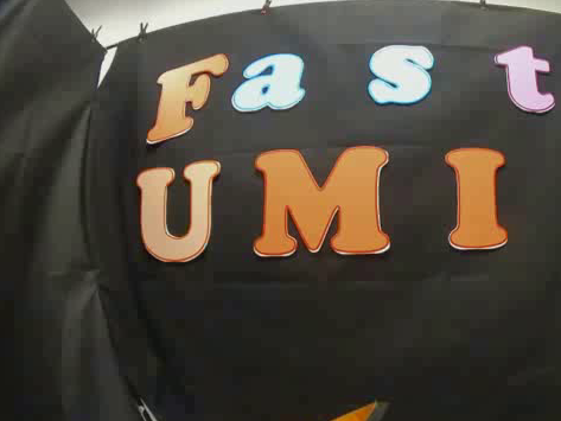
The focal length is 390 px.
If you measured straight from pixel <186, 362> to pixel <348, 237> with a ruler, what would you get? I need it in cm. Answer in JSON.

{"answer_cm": 72.5}

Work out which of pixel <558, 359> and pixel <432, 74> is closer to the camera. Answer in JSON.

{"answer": "pixel <558, 359>"}

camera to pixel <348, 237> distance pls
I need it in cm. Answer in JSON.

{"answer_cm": 109.0}

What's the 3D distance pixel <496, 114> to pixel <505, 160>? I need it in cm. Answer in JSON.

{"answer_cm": 19.9}

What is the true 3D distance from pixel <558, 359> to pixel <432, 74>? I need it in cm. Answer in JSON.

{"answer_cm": 115.6}

